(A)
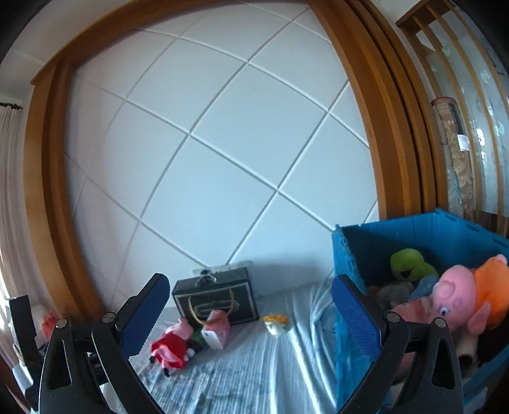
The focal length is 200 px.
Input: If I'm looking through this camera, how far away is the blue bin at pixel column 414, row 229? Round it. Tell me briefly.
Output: Around 47 cm.
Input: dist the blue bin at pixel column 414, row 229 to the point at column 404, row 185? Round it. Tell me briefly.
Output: Roughly 26 cm.
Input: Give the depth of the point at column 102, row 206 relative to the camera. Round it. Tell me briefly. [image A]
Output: About 73 cm.
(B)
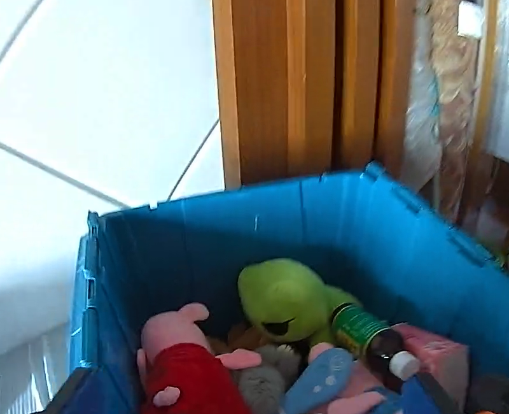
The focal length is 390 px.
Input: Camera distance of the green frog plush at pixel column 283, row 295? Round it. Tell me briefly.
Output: 45 cm or so.
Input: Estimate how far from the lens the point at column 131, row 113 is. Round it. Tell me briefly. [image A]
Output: Roughly 68 cm from the viewpoint.
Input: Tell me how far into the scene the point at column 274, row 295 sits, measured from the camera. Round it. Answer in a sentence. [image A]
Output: I'd say 78 cm.
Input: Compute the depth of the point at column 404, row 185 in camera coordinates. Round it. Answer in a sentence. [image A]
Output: I'd estimate 63 cm.
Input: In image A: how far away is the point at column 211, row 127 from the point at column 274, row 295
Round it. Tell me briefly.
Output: Just about 73 cm.
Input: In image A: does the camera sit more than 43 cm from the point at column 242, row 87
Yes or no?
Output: yes
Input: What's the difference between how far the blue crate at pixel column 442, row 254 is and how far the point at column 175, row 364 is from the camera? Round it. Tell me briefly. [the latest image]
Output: Just about 5 cm.
